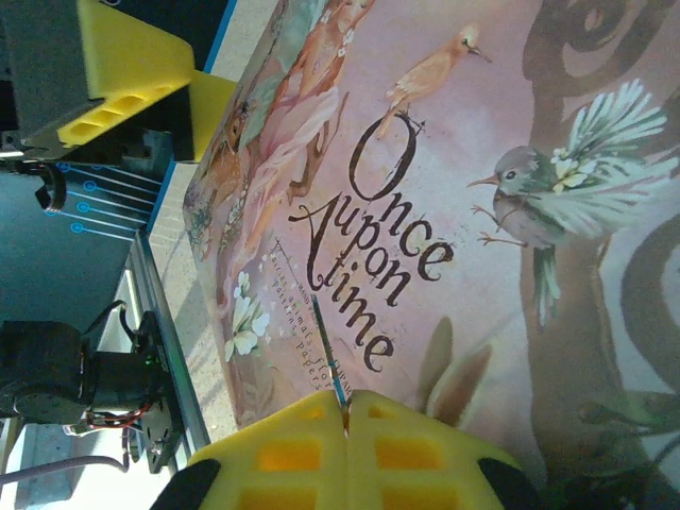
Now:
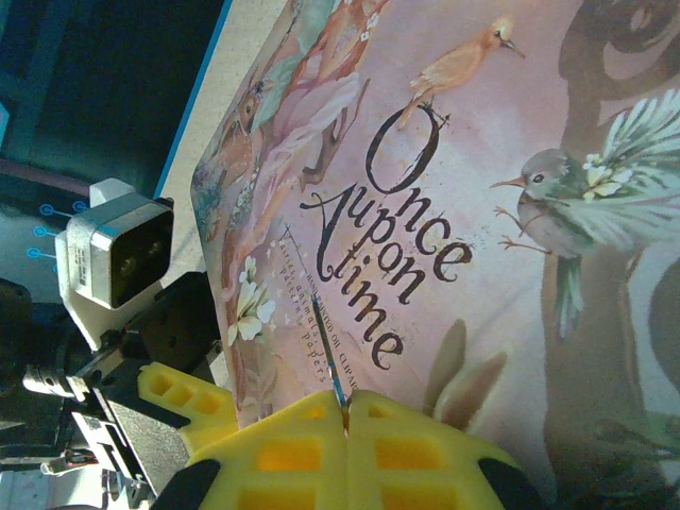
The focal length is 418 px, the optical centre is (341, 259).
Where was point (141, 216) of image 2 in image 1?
moved
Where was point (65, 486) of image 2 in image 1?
[86, 441]
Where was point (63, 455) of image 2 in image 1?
[84, 416]
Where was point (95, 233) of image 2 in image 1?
moved
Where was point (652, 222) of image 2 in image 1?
moved
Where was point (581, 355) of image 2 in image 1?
moved
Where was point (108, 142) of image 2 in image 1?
hidden
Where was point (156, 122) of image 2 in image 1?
hidden
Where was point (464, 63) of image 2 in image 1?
moved
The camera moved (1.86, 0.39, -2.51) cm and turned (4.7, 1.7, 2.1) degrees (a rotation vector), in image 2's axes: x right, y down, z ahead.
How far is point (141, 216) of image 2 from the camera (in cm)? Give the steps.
In image 1: it moved, so can't triangulate
Estimated depth ≈ 19.2 cm
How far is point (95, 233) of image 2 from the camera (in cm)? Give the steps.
In image 1: it moved, so can't triangulate
Estimated depth ≈ 17.5 cm
